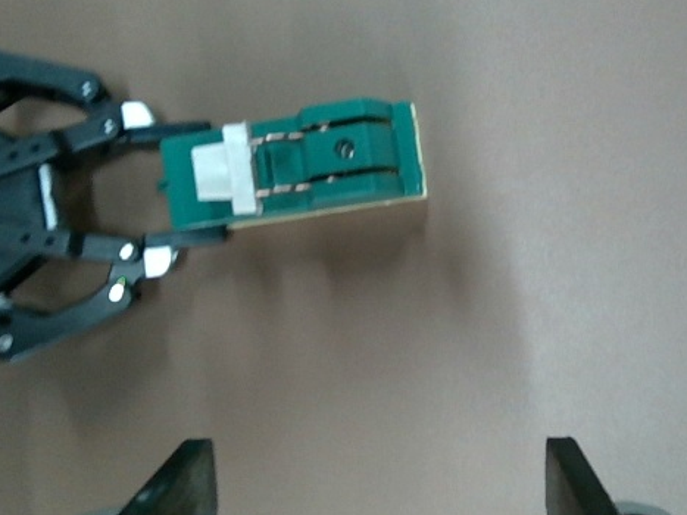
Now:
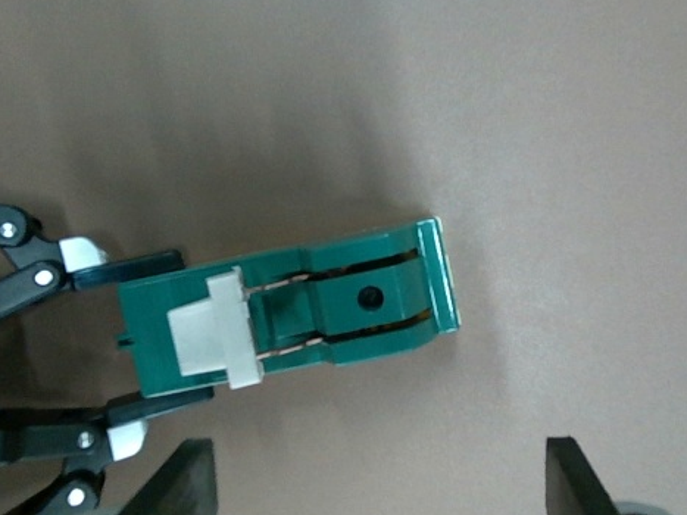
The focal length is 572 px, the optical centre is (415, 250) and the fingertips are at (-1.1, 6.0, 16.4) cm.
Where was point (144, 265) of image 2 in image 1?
[182, 128]
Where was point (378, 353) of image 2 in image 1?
[350, 198]
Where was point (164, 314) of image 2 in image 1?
[189, 152]
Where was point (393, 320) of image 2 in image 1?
[360, 165]
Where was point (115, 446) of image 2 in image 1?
[148, 264]
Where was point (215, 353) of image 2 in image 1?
[224, 185]
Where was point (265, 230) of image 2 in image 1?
[279, 113]
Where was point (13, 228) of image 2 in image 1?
[89, 88]
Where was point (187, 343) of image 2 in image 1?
[204, 176]
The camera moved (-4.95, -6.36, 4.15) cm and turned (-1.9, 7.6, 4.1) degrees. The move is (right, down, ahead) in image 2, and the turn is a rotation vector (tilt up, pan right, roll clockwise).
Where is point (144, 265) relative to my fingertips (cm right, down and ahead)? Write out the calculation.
Match in image 1: (182, 128)
Lens distortion: small
With the camera's turn undone = (182, 128) rotated by (1.9, -7.6, -4.1) degrees = (76, 120)
Shift in y = 120 - 265 = -145 px
Pixels from centre = 120 - 250 = -130 px
Depth = (focal length * move down - pixels from centre * move ahead) / shift = (572 * (-6.36) - (-130) * 4.15) / (-145) = (-3637.92 - (-539.5)) / (-145) = -3098.42 / (-145) = 21.4 cm
Right of the camera = (x - centre x) * depth / focal length = (144 - 415) * 21.4 / 572 = -10.1 cm
Down from the camera = (y - centre y) * depth / focal length = (265 - 250) * 21.4 / 572 = 0.6 cm
Offset = (right, down, depth) - fingertips = (-10.1, 0.6, 21.4) - (-1.1, 6.0, 16.4) = (-9.0, -5.4, 5.0) cm
Between the fingers? no
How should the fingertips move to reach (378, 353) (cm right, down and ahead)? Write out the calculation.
Match in image 1: (350, 198)
Lens distortion: small
With the camera's turn undone = (350, 198) rotated by (1.9, -7.6, -4.1) degrees = (267, 185)
Shift in y = 185 - 353 = -168 px
Pixels from centre = 185 - 250 = -65 px
Depth = (focal length * move down - pixels from centre * move ahead) / shift = (572 * (-6.36) - (-65) * 4.15) / (-168) = (-3637.92 - (-269.75)) / (-168) = -3368.17 / (-168) = 20.0 cm
Right of the camera = (x - centre x) * depth / focal length = (378 - 415) * 20.0 / 572 = -1.3 cm
Down from the camera = (y - centre y) * depth / focal length = (353 - 250) * 20.0 / 572 = 3.6 cm
Offset = (right, down, depth) - fingertips = (-1.3, 3.6, 20.0) - (-1.1, 6.0, 16.4) = (-0.2, -2.4, 3.6) cm
Between the fingers? no
